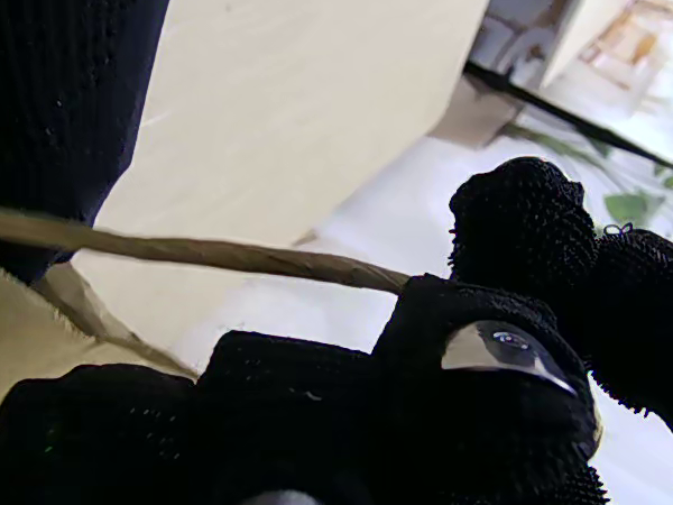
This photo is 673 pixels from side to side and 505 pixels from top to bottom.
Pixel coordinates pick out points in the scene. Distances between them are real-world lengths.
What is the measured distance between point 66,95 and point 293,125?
424 millimetres

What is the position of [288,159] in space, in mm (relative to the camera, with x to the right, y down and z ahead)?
(-42, -83, 555)

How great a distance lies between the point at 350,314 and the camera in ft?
2.103

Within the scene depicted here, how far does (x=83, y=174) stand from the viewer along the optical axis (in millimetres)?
119

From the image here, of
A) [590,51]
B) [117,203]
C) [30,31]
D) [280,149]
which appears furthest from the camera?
[590,51]

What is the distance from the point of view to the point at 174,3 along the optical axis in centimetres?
33.4

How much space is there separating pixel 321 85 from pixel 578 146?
0.536 metres

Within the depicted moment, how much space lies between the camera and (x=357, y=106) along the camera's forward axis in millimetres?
611

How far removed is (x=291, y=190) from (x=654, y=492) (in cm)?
43.7

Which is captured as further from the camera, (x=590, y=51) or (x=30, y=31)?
(x=590, y=51)

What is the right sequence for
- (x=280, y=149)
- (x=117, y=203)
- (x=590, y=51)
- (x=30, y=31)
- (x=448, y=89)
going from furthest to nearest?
(x=590, y=51) > (x=448, y=89) > (x=280, y=149) > (x=117, y=203) > (x=30, y=31)

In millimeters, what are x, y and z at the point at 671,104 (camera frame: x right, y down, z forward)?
(687, -302, 1202)

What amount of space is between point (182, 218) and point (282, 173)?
0.125 m

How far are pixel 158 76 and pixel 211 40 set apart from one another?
0.042 m

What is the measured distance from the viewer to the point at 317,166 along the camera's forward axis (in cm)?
61.4

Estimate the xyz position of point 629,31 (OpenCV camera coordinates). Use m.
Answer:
(0.697, -0.523, 1.398)

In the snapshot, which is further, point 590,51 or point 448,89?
point 590,51

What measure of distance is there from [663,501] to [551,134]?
559mm

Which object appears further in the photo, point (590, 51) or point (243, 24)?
point (590, 51)

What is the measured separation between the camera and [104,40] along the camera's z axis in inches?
4.24

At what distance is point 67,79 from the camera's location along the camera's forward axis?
0.109 m

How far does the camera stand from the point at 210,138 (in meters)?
0.434

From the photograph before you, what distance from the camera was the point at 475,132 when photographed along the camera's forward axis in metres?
0.899
